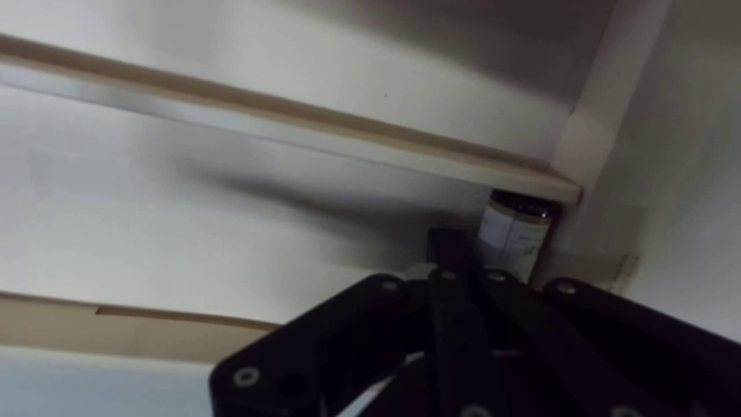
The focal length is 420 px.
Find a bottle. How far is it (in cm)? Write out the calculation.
Pixel: (512, 238)
Opposite edges: (481, 219), (542, 244)
Size in pixels = sqrt((542 - 481)**2 + (244 - 219)**2) = 66 px
Physical size ~ 2.4 cm
Depth = focal length * physical size / size in pixels = 420 * 2.4 / 66 = 15.3 cm
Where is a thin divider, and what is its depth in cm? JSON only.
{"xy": [325, 127], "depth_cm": 14.8}
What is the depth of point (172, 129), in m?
0.149
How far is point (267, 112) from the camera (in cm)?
14.7
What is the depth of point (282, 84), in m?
0.150
